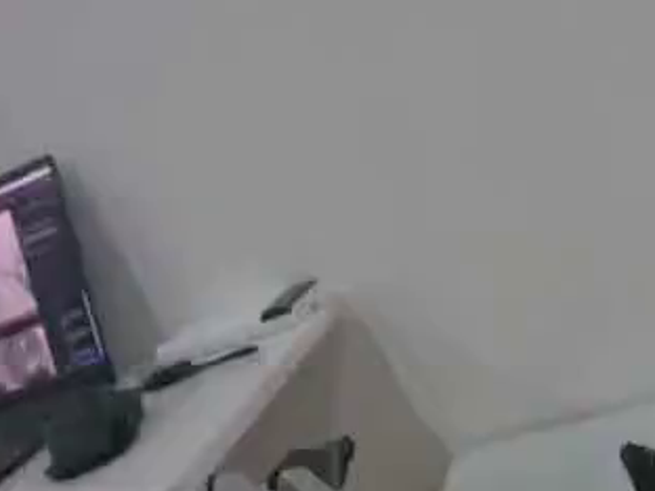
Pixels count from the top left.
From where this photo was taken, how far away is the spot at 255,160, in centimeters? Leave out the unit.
72.7
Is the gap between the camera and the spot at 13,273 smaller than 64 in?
yes
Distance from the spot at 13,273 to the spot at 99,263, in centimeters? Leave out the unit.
8.5
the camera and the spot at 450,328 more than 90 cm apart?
no
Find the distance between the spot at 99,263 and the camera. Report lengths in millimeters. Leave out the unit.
818
